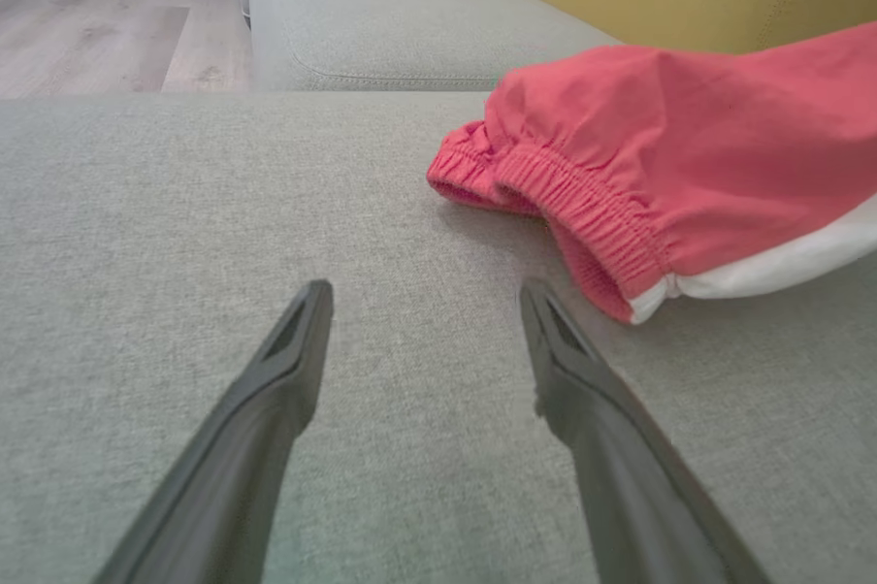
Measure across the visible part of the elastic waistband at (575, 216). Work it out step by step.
True span ≈ 7.1 cm
Edges: (495, 159), (661, 279)
Span in the image = sqrt((661 - 495)^2 + (279 - 159)^2) = 205 px
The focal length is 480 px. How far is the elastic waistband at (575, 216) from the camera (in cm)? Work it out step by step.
Depth = focal length * true span / span in the image = 480 * 7.1 / 205 = 16.6 cm
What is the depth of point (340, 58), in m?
0.54
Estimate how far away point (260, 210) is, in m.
0.20
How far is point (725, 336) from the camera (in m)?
0.18
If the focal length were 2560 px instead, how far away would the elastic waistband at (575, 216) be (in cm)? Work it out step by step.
Depth = focal length * true span / span in the image = 2560 * 7.1 / 205 = 88.7 cm
